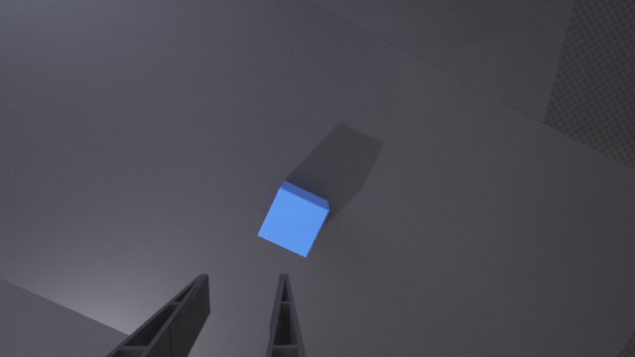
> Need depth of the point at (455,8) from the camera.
0.293 metres.
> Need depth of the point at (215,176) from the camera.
0.307 metres.
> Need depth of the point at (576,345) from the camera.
0.328 metres.
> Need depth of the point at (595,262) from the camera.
0.319 metres.
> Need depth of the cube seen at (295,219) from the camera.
0.272 metres.
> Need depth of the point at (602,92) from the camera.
1.225 metres.
